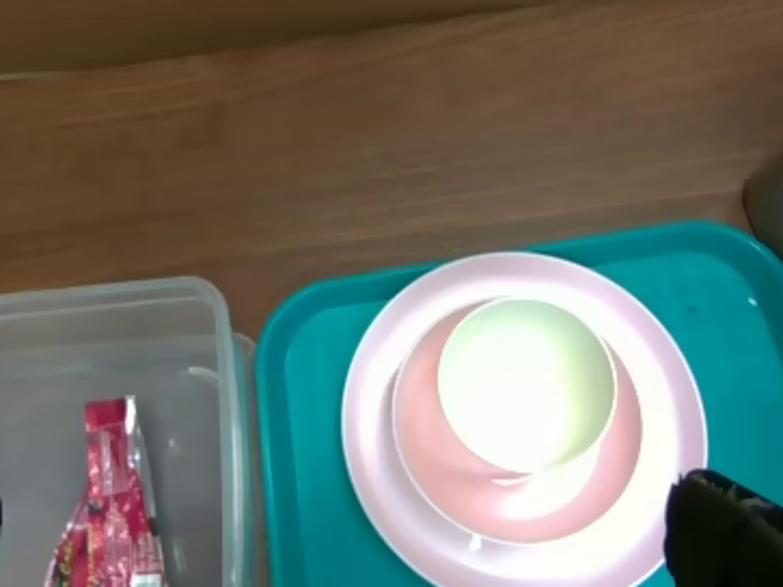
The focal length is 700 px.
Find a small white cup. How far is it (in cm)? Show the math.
Location: (529, 374)
Edge pixels: (438, 386), (615, 386)
Span in pixels = 615 − 438 = 177 px
True span ≈ 7.4 cm
Depth = focal length × true span / span in pixels = 700 × 7.4 / 177 = 29.3 cm
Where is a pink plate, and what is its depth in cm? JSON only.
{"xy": [546, 579], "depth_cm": 34.2}
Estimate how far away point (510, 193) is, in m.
0.444
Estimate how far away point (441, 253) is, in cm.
43.3
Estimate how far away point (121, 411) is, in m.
0.374
